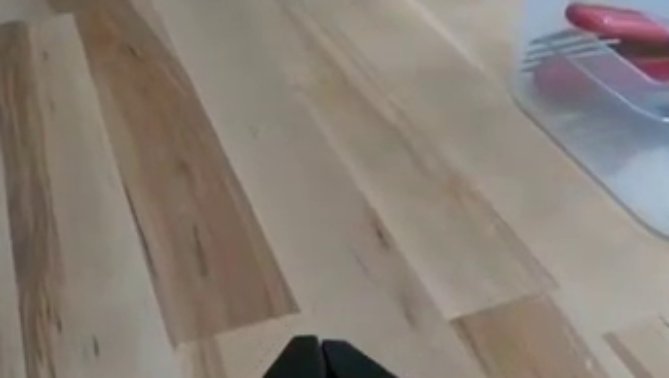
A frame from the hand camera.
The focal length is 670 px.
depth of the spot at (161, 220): 24.5 cm.
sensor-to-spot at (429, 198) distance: 26.6 cm.
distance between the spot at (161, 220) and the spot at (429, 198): 10.4 cm.
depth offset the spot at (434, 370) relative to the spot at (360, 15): -16.7 cm.
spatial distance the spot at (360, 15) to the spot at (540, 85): 11.1 cm.
